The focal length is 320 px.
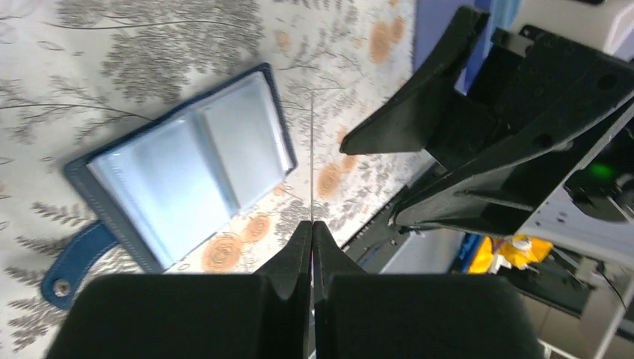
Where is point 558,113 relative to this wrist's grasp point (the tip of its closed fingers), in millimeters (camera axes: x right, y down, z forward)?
(116, -52, 1)

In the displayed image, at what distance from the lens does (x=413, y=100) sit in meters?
0.212

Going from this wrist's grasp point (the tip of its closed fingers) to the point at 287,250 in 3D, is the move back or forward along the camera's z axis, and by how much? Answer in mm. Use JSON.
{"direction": "back", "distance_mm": 47}

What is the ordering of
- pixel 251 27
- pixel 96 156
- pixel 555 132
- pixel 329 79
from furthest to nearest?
pixel 329 79 → pixel 251 27 → pixel 96 156 → pixel 555 132

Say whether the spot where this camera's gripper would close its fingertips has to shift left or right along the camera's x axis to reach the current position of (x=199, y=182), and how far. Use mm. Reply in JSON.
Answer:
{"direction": "left", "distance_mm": 85}

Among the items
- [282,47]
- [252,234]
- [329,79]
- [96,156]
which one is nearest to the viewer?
[96,156]

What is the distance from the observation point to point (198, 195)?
0.777ft

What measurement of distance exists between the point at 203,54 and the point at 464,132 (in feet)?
0.615

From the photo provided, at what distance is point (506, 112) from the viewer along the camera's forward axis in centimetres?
19.4

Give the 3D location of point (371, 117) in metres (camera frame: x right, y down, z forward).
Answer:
(0.035, -0.044, 0.213)

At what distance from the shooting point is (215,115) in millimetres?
233

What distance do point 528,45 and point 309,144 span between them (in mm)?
199

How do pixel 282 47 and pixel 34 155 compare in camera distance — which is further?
pixel 282 47

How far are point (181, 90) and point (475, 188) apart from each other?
0.193 meters

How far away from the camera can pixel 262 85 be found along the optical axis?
0.259m

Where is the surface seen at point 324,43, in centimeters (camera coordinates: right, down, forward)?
(0.5, -13.3, 30.5)

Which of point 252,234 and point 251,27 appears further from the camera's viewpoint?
point 252,234

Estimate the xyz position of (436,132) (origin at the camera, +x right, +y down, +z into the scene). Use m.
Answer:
(0.088, -0.037, 0.239)

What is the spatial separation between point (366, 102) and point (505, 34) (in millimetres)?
198

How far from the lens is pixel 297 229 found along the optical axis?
130 mm

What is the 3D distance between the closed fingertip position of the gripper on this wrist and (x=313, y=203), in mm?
212

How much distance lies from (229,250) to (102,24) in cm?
19.0

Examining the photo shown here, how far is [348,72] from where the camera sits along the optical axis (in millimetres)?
345

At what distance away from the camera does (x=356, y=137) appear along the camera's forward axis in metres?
0.215

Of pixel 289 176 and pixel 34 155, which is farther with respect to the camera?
pixel 289 176

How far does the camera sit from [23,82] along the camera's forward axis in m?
0.157

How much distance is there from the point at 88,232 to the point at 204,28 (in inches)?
5.91
